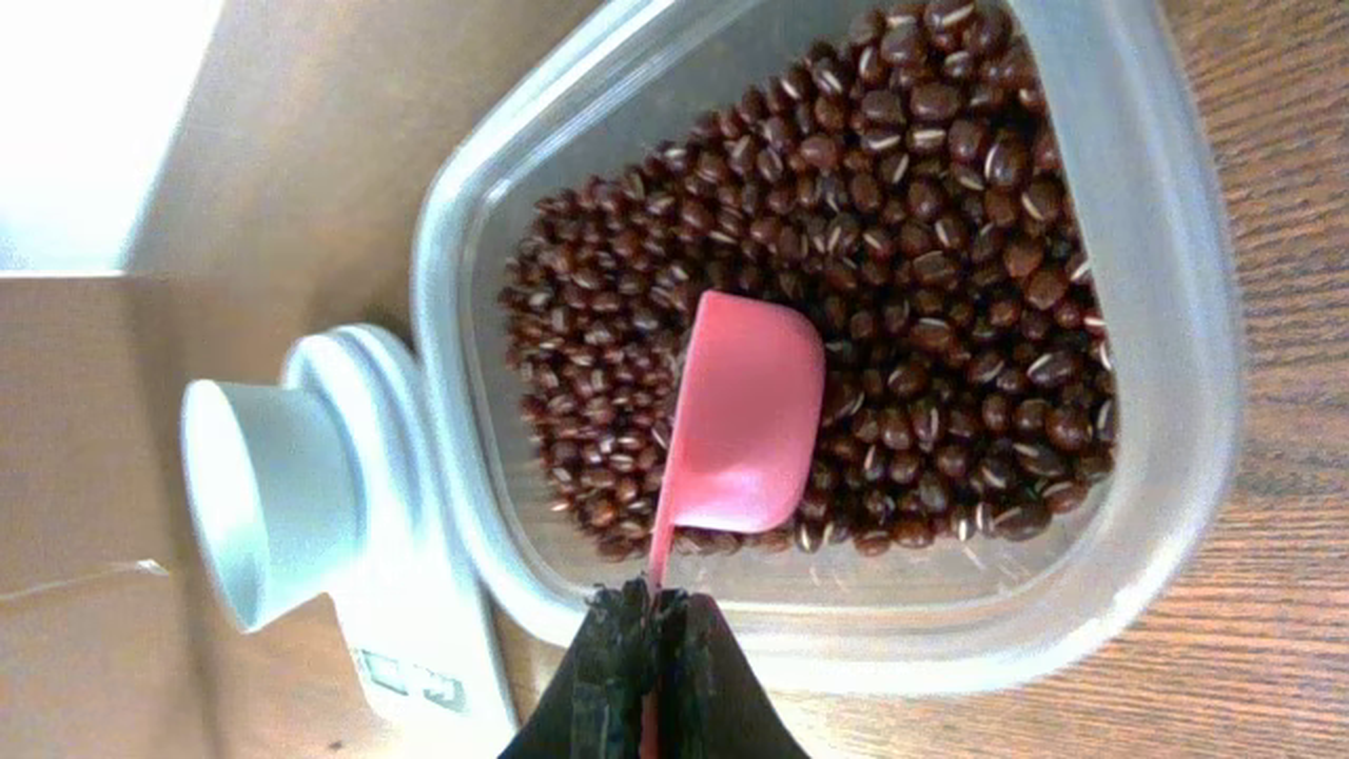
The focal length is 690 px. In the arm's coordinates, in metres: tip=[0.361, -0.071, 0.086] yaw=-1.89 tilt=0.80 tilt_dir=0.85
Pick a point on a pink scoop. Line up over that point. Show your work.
Pink scoop: pixel (751, 386)
Where the gripper would land: (853, 532)
Offset right in the picture ≈ -0.006 m
Offset up in the picture ≈ 0.031 m
Picture right, in the arm's axes = (cos(yaw), sin(yaw)) = (cos(-1.89), sin(-1.89)) = (-0.314, -0.949)
Picture up, in the arm's axes = (-sin(yaw), cos(yaw)) = (0.949, -0.314)
Move = offset right × picture right + offset up × picture up = -0.006 × (-0.314, -0.949) + 0.031 × (0.949, -0.314) = (0.031, -0.004) m
New position = tip + move = (0.361, -0.071) + (0.031, -0.004) = (0.392, -0.075) m
Length of the move = √(0.031² + (-0.004)²) = 0.031 m
Lined up before the move (within 0.02 m)? 0.031 ≥ 0.02, so no
